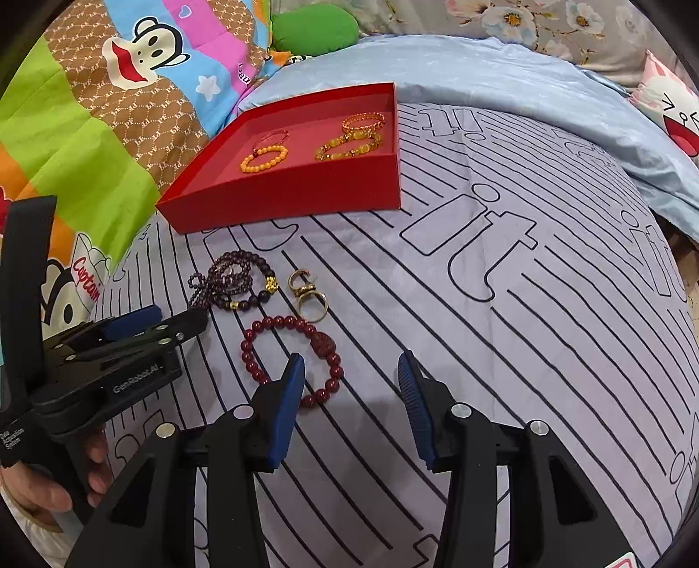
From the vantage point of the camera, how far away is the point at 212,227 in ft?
0.797

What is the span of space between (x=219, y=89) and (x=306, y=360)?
1.801ft

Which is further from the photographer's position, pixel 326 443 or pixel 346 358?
pixel 346 358

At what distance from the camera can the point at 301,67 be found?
0.548 m

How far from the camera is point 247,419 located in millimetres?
73

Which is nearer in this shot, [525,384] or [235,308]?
[525,384]

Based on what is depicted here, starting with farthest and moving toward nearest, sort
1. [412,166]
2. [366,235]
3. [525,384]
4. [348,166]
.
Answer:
[412,166]
[366,235]
[348,166]
[525,384]

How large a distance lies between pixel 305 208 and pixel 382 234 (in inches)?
2.71

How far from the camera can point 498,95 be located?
0.282 m

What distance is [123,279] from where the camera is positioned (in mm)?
246

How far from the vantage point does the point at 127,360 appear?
9.0cm

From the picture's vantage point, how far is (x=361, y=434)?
0.127 meters

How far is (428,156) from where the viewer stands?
0.245 m

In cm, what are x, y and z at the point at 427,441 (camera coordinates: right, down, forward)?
(2.3, 4.4, 7.0)

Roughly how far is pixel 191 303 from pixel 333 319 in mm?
125

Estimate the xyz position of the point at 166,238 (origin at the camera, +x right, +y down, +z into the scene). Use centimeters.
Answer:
(-21.9, -6.6, 26.3)

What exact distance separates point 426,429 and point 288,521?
102 millimetres

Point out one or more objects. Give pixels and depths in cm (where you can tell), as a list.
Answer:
- dark red bead bracelet (262, 349)
- purple strand (236, 279)
- pale blue sheet (502, 74)
- red tray (284, 205): 21.1 cm
